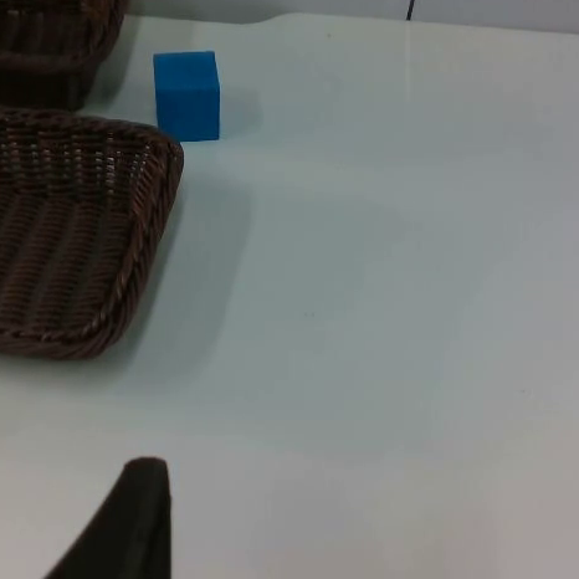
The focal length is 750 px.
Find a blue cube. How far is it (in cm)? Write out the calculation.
Pixel: (186, 95)
Opposite edges: (185, 53), (189, 141)
Size in pixels = sqrt((189 - 185)^2 + (141 - 53)^2) = 88 px
Actual size ≈ 6.6 cm
Distance = focal length * actual size / size in pixels = 750 * 6.6 / 88 = 56.2 cm
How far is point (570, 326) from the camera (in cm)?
48.4
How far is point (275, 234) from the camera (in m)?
0.54
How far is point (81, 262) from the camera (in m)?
0.50
